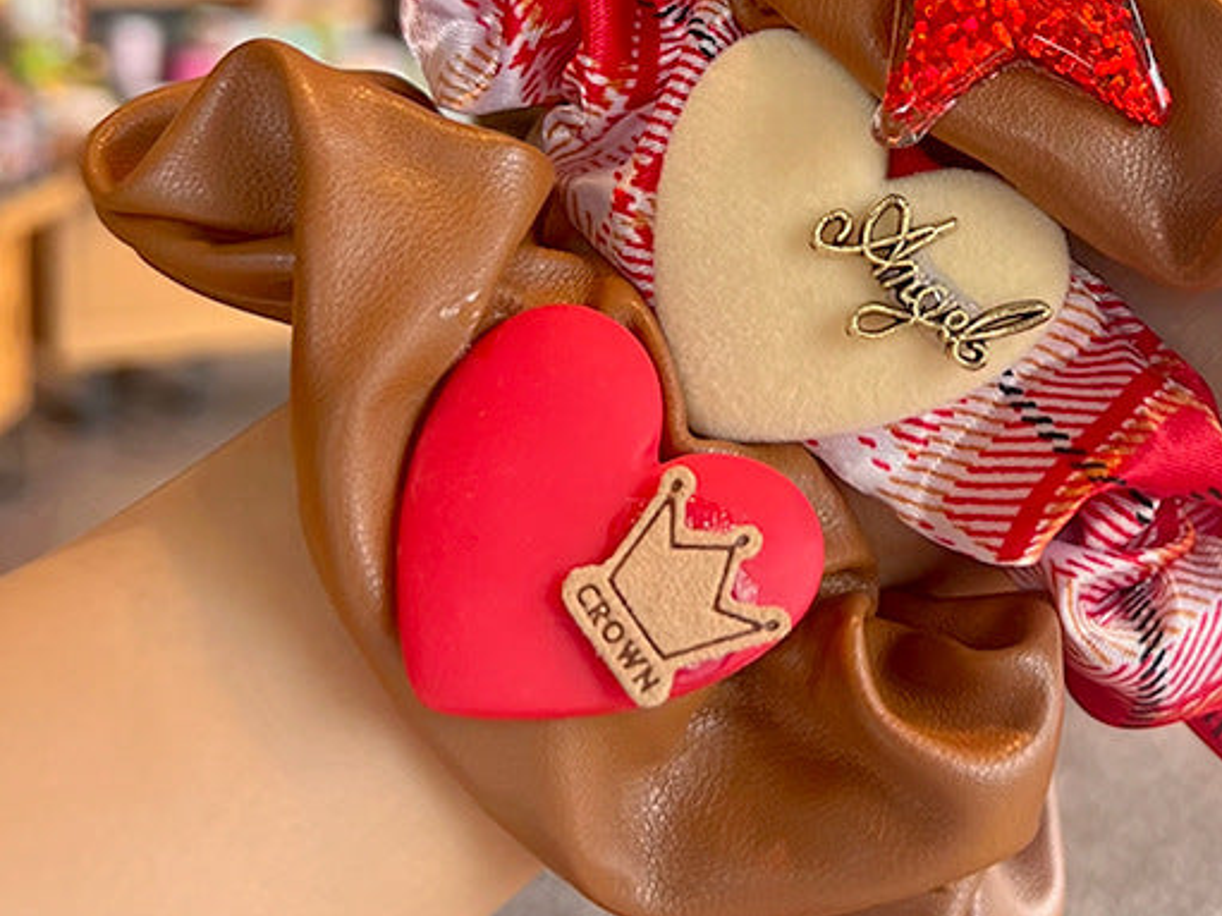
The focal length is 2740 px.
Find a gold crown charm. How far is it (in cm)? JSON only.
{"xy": [670, 596], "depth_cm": 23.0}
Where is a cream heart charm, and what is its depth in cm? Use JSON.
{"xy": [833, 257], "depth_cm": 24.6}
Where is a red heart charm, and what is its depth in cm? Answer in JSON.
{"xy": [591, 524], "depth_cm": 23.2}
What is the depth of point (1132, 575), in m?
0.253
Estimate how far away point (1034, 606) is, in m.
0.250
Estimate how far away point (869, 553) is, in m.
0.253
